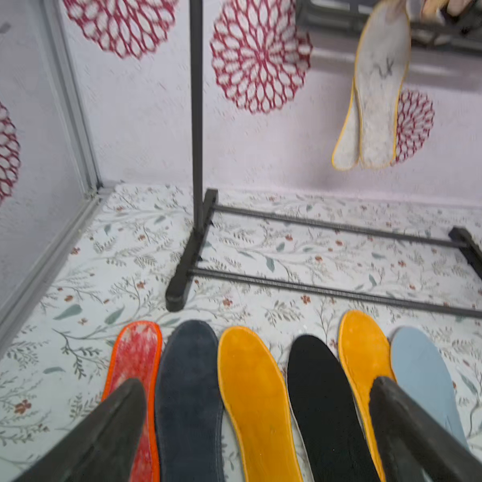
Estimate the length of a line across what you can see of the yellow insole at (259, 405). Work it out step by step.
True span ≈ 6.9 cm
Edges: (227, 413), (288, 399)
Span in pixels = √((288 − 227)² + (413 − 399)²) = 63 px
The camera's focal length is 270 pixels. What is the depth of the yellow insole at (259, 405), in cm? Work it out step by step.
Depth = focal length × true span ÷ span in pixels = 270 × 6.9 ÷ 63 = 29.6 cm
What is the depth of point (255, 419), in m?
0.291
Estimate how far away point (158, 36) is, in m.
0.557
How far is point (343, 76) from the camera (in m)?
0.593
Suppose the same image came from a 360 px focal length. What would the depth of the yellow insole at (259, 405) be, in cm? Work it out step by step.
Depth = focal length × true span ÷ span in pixels = 360 × 6.9 ÷ 63 = 39.4 cm
